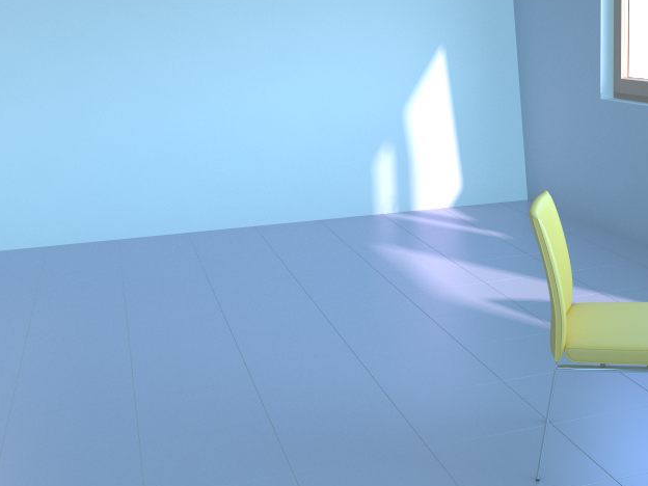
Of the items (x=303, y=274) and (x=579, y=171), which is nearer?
(x=303, y=274)

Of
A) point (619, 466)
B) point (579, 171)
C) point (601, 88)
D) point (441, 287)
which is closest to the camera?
point (619, 466)

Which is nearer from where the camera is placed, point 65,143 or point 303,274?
point 303,274

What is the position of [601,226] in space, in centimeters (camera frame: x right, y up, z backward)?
(151, 9, -492)

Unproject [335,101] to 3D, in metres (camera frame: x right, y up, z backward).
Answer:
(0.07, 0.85, -5.47)

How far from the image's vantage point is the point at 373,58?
5.50 meters

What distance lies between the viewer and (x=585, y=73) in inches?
193

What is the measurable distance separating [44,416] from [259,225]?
2.63 metres

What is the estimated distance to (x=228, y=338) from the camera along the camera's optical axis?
11.9 feet

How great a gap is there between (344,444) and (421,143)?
126 inches

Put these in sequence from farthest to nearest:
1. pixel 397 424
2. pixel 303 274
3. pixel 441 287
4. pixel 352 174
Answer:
pixel 352 174
pixel 303 274
pixel 441 287
pixel 397 424

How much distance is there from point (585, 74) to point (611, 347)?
2.99m

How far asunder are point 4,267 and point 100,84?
43.9 inches

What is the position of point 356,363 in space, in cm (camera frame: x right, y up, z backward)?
(12, -43, -328)

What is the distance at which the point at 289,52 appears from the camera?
5.39 meters

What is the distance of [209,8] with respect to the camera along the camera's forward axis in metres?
5.26

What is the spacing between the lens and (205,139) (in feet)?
17.6

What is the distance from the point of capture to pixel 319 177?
553 centimetres

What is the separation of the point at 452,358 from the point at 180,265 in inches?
75.9

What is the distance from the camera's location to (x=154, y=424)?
2.91 m

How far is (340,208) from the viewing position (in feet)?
18.4

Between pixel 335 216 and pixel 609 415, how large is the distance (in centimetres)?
306

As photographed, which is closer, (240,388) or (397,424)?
(397,424)
